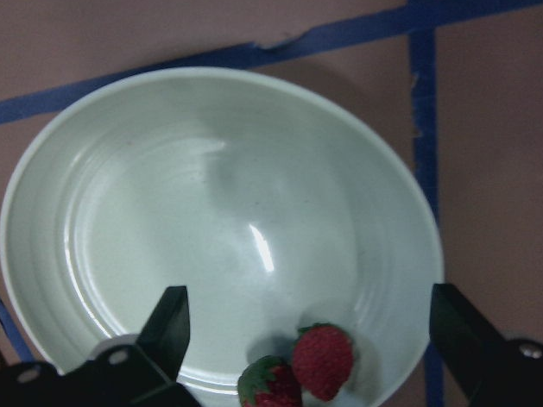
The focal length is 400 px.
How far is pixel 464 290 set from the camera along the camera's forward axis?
19.8cm

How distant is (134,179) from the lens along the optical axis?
183 millimetres

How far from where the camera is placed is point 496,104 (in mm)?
160

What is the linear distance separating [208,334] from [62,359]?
0.250 feet

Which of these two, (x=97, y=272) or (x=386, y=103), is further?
(x=97, y=272)

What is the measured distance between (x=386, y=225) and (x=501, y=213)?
0.181 feet

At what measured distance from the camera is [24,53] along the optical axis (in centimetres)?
17.2

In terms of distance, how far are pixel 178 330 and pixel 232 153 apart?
0.251ft

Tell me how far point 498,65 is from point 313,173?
0.08m

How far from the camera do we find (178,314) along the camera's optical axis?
0.425 ft

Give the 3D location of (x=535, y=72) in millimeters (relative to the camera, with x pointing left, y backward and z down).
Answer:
(-103, -154, -51)

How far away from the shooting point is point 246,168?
17.6cm

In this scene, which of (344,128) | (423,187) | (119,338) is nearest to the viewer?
(119,338)

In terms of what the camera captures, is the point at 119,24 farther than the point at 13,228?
No

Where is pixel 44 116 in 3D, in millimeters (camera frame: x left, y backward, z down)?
(102, -183, -39)

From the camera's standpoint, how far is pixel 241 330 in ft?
0.70

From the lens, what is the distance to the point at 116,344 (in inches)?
4.06

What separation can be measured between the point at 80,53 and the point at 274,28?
3.24 inches

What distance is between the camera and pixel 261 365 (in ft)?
0.68

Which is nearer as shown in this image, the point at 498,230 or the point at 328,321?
the point at 498,230

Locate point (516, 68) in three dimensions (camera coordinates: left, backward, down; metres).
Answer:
(-0.095, -0.154, -0.053)

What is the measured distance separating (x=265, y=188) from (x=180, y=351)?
76mm

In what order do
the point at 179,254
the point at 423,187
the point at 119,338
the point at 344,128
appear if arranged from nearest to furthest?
the point at 119,338
the point at 344,128
the point at 423,187
the point at 179,254
